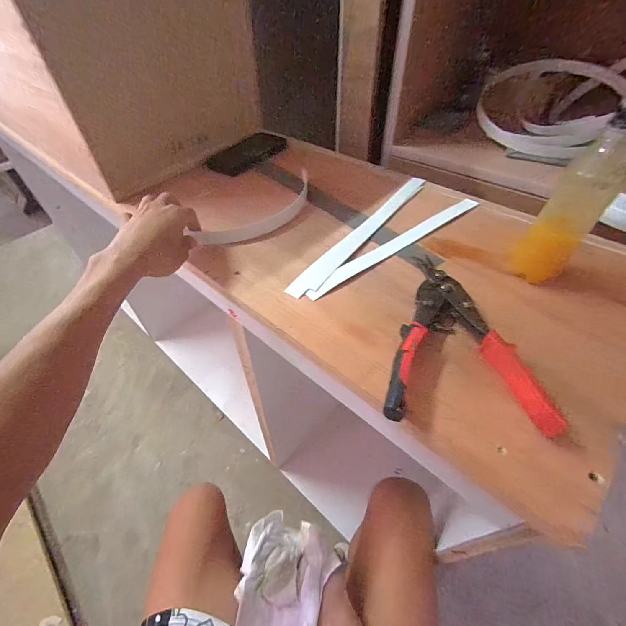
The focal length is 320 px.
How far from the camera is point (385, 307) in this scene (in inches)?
15.20

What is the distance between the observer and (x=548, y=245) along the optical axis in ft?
1.250

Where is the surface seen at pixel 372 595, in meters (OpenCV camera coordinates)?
(0.084, 0.409, 0.443)

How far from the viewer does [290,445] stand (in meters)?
1.099

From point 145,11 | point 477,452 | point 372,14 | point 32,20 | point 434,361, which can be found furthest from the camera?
point 372,14

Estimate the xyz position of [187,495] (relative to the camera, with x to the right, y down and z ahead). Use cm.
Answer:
(-26.7, 38.7, 63.8)

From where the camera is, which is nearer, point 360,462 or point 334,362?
point 334,362

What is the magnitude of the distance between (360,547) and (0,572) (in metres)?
1.013

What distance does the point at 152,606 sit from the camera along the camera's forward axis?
1.546ft

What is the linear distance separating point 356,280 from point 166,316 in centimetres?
146.3

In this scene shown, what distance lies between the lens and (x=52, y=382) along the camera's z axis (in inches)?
10.77

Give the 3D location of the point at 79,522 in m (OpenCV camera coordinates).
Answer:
(-0.792, 0.711, 0.987)

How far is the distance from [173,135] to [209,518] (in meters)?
0.740

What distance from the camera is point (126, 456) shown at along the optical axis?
3.666 feet

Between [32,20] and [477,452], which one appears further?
[32,20]

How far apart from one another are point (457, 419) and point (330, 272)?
0.223 metres

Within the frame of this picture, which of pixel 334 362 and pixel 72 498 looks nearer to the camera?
pixel 334 362

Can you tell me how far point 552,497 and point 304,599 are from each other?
346 mm

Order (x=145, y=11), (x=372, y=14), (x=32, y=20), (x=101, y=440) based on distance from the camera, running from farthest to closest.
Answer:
(x=101, y=440)
(x=372, y=14)
(x=145, y=11)
(x=32, y=20)

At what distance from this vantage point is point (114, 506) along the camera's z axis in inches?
40.18

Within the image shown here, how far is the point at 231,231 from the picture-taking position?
1.602ft

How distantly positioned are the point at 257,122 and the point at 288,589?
0.838 metres

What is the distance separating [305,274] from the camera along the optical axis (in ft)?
1.384
